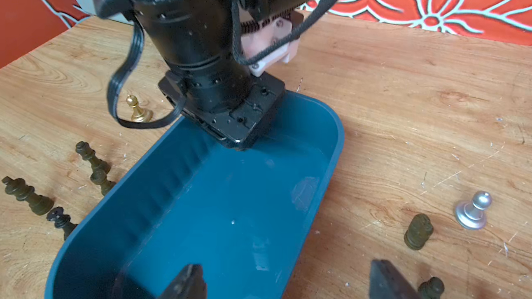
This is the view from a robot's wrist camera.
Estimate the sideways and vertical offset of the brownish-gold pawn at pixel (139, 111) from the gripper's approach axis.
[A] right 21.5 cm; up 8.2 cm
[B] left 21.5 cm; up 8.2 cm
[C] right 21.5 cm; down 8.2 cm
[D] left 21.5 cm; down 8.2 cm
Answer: D
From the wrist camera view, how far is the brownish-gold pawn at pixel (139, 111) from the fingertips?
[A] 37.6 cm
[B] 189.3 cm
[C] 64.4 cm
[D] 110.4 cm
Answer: A
